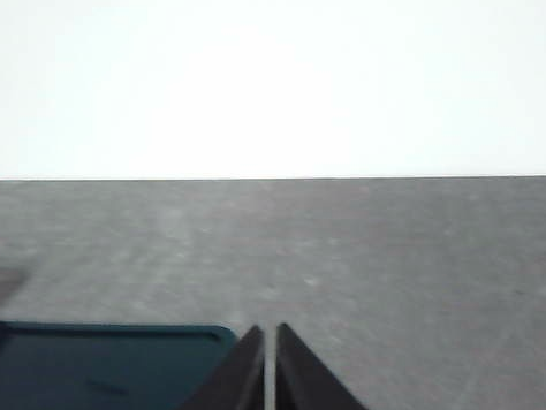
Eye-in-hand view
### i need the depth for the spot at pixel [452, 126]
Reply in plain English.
From where the picture was taken, the spot at pixel [452, 126] is about 69.5 centimetres away.

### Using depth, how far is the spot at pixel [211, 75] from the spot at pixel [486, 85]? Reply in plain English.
A string stretched from the spot at pixel [211, 75] to the spot at pixel [486, 85] would measure 35.8 centimetres.

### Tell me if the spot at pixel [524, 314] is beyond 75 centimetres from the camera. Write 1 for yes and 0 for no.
0

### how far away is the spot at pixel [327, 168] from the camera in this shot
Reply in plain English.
The camera is separated from the spot at pixel [327, 168] by 73.9 centimetres.

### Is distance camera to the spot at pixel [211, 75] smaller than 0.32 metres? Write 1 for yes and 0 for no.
0

